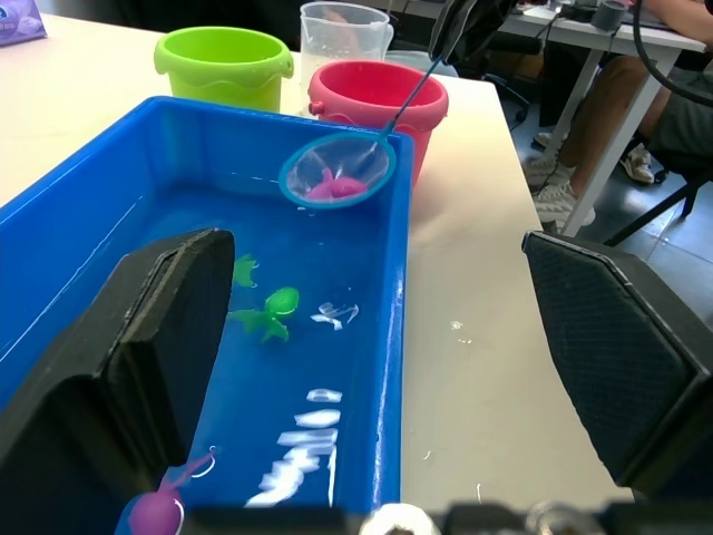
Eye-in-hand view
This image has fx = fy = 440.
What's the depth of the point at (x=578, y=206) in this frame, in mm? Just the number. 1388
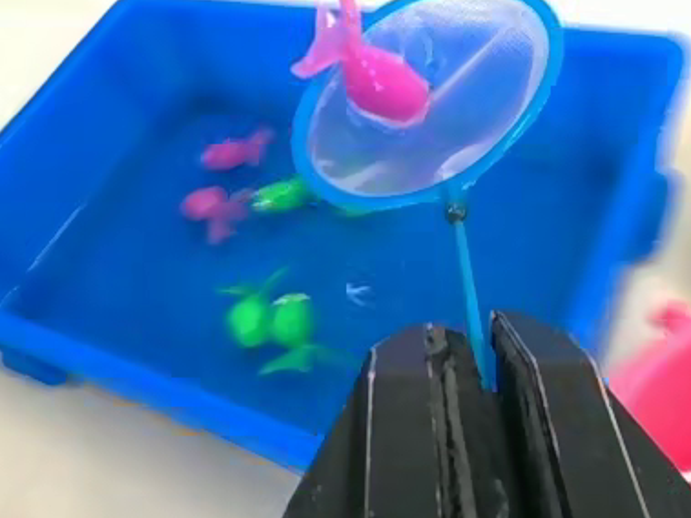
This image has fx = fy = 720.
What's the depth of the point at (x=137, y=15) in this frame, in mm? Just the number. 388
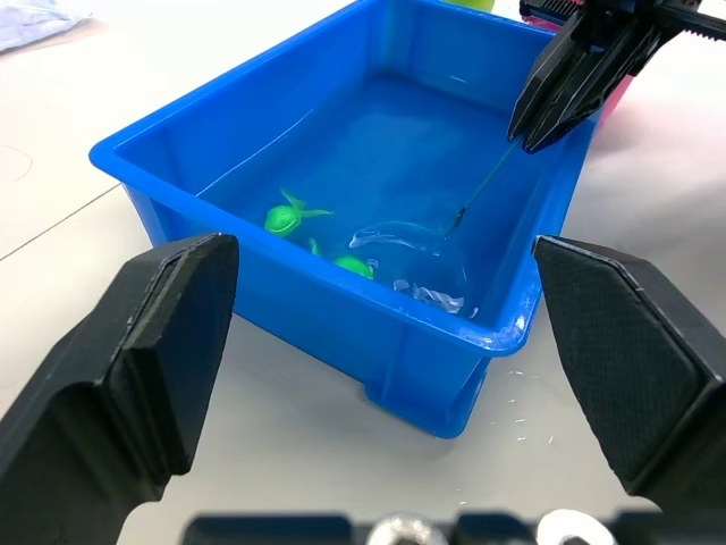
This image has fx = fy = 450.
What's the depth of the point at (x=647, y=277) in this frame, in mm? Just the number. 69
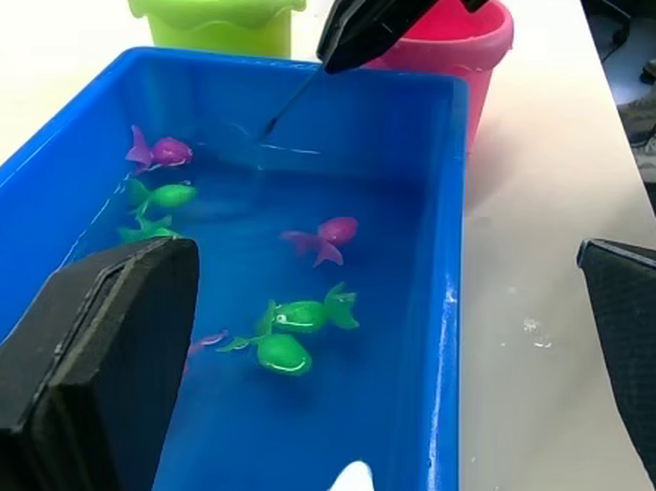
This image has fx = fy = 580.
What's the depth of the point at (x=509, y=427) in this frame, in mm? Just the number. 229
